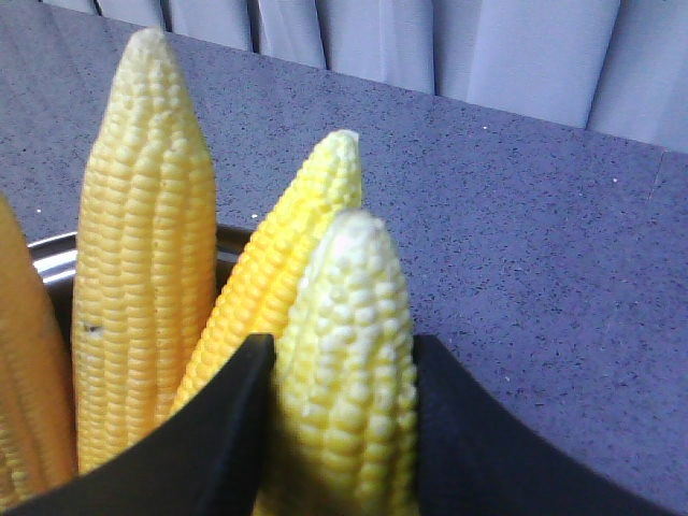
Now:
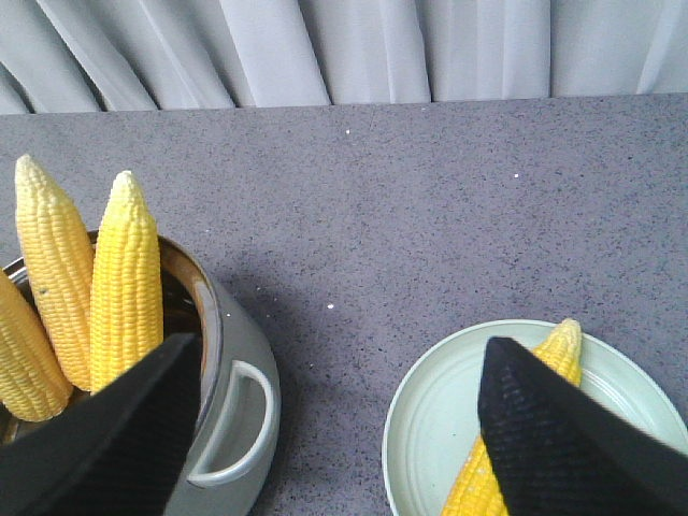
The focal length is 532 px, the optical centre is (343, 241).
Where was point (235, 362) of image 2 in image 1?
out of view
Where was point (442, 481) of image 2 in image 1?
out of view
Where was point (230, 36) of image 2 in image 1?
out of view
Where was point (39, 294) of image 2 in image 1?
[83, 328]
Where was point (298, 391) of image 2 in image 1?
out of view
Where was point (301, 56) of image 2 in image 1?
[581, 44]
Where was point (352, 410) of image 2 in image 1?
out of view
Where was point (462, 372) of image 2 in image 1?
out of view
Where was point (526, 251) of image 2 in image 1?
out of view
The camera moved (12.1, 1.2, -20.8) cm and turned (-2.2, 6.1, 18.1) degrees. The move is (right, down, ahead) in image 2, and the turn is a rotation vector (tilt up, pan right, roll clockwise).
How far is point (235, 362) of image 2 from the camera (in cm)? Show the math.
Match in image 1: out of view, so can't triangulate
Depth by eye ~ 32.6 cm
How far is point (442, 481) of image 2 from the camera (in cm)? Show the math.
Match in image 1: out of view, so can't triangulate
Depth by eye ~ 37.3 cm
